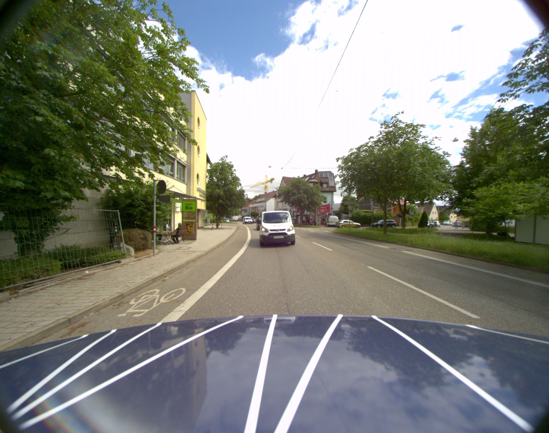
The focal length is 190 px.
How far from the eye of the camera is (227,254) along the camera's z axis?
9.27 metres

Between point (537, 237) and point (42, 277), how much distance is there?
78.7ft

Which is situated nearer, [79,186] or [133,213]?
[79,186]

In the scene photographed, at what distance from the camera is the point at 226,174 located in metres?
26.5

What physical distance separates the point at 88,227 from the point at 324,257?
399 inches

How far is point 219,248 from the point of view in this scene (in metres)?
11.4

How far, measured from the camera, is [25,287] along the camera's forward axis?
438 centimetres

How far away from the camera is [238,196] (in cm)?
2783

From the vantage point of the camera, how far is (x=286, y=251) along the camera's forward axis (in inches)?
382

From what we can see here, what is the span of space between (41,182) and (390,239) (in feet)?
51.6

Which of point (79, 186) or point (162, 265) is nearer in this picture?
point (79, 186)

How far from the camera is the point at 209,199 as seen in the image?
1168 inches

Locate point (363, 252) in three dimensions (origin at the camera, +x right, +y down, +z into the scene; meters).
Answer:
(4.25, 1.62, 9.30)

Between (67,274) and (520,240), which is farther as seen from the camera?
(520,240)

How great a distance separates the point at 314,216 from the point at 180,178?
28279 mm

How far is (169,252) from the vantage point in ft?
32.2

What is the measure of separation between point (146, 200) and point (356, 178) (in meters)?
14.1

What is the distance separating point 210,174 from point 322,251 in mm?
21847

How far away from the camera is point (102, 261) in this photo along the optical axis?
6.69m

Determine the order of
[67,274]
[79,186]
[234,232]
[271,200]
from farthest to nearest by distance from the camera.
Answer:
[271,200] > [234,232] > [67,274] > [79,186]

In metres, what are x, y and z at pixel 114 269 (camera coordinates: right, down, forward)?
(-5.40, 1.71, 6.45)

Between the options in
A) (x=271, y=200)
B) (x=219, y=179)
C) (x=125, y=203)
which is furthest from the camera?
(x=271, y=200)

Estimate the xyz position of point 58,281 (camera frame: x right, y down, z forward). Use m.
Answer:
(-5.56, 1.61, 4.93)
